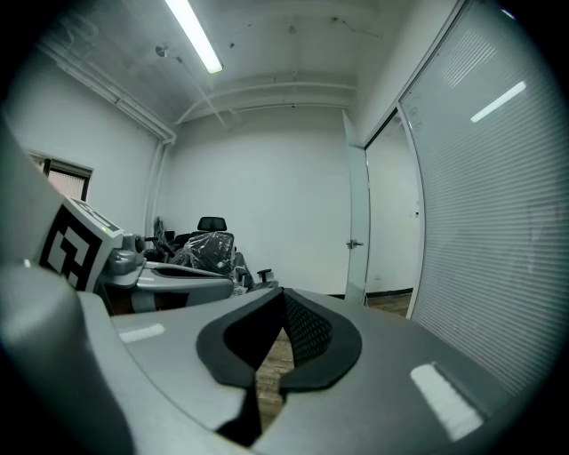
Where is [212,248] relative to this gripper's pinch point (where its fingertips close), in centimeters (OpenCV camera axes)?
(-76.1, 19.5, 119.7)

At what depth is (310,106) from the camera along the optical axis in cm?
187.9

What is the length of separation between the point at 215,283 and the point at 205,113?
3.166 metres

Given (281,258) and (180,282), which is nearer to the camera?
(180,282)

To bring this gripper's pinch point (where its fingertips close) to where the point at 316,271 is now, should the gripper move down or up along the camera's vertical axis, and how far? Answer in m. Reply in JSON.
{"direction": "down", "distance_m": 0.592}

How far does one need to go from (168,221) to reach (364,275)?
325.2cm

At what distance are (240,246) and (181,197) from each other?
1401 millimetres

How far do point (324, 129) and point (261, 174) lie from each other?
125.7 centimetres

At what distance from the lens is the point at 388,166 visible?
5.730 ft

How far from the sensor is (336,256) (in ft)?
5.772

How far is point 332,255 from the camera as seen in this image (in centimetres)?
176.4

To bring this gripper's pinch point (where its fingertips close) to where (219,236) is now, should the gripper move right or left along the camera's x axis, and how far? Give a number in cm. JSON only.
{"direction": "left", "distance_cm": 72.0}

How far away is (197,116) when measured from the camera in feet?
6.325

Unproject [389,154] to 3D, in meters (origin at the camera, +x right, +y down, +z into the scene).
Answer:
(1.737, -1.182, 1.749)

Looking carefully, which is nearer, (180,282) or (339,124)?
(180,282)

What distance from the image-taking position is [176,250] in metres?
1.814

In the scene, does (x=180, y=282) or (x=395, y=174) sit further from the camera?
(x=395, y=174)

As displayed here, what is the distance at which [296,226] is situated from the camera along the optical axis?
1.819 meters

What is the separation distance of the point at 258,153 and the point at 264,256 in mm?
1554

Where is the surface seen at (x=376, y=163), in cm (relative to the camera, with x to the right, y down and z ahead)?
(142.5, -97.2, 175.9)

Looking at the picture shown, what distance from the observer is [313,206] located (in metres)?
1.813

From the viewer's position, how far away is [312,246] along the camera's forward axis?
179.1 cm

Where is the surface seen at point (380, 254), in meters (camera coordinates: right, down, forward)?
(1.413, 0.441, 1.721)

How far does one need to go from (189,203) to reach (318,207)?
2.066 m

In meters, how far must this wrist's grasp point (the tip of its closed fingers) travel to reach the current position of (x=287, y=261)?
1.762
